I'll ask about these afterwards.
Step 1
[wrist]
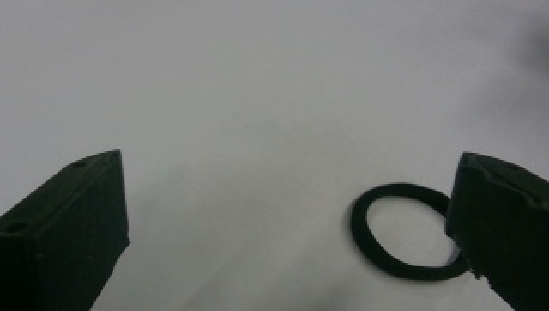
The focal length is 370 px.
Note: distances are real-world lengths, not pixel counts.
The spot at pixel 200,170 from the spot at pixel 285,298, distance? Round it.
6 cm
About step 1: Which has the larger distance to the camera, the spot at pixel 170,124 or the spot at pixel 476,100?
the spot at pixel 476,100
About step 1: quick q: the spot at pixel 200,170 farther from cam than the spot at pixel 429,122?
nope
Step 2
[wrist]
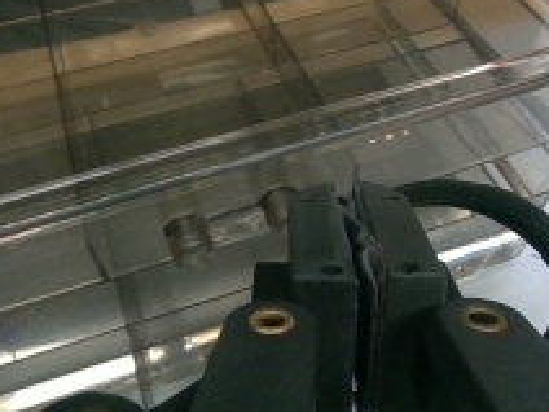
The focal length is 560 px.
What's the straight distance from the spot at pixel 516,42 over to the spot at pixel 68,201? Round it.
15 cm
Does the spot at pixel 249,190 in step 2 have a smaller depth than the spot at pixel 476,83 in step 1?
yep
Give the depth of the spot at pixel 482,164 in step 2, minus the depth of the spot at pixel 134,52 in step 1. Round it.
-3 cm
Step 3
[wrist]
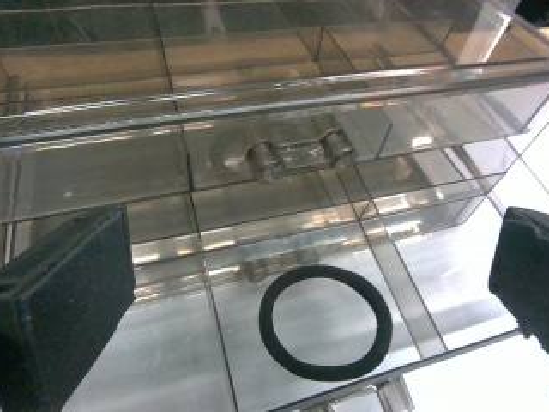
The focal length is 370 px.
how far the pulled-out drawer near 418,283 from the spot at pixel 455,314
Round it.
2 cm
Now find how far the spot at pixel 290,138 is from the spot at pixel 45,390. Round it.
9 cm
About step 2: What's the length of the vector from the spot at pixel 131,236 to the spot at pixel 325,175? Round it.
5 cm
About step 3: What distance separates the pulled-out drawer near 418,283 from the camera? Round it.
20 cm
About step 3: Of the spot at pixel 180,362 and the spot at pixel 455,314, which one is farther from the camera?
the spot at pixel 455,314
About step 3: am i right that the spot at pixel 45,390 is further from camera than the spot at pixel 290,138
nope
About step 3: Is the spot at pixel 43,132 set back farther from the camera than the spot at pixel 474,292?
nope
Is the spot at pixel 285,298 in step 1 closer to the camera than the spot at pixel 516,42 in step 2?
yep
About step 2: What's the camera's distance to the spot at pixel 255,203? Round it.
15 cm
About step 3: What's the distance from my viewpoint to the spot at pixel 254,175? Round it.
12 cm
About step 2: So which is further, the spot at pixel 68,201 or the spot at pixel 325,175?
the spot at pixel 325,175
